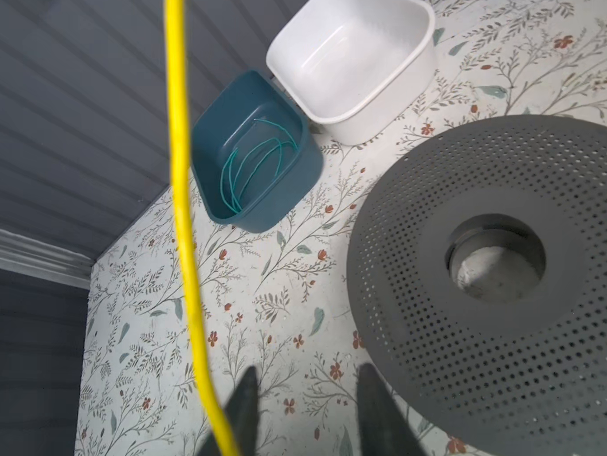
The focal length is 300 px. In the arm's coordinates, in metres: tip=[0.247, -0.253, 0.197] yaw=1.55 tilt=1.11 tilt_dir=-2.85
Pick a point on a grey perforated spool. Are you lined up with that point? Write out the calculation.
Grey perforated spool: at (549, 359)
Going straight down, the gripper lands at: (409, 395)
Gap right in the image ≈ 0.075 m
Gap up in the image ≈ 0.013 m
Image right, in the arm's axes = (cos(yaw), sin(yaw)) = (cos(1.55), sin(1.55)) = (0.021, 1.000)
Image up, in the arm's axes = (-sin(yaw), cos(yaw)) = (-1.000, 0.021)
Move = gap right × image right + gap up × image up = 0.075 × (0.021, 1.000) + 0.013 × (-1.000, 0.021) = (-0.011, 0.075) m
New position = tip + move = (0.247, -0.253) + (-0.011, 0.075) = (0.236, -0.178) m
Distance to move = √((-0.011)² + 0.075²) = 0.076 m
Lined up (within 0.02 m)? 0.076 ≥ 0.02, so no
